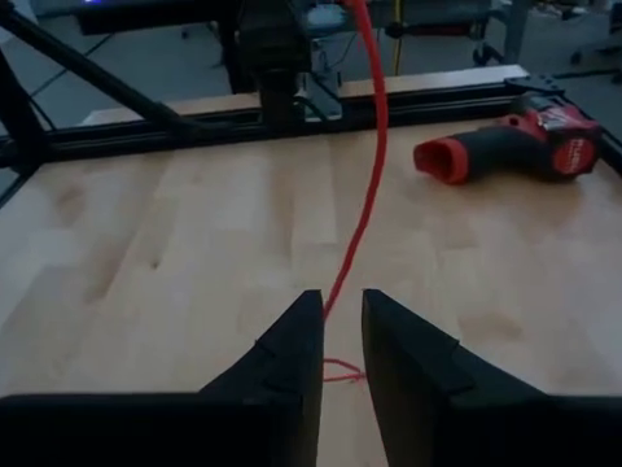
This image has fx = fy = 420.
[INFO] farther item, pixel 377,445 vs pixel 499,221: pixel 499,221
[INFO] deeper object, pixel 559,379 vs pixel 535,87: pixel 535,87
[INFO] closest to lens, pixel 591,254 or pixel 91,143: pixel 591,254
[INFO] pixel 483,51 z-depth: 2.758 m
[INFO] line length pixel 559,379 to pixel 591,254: 0.135 m
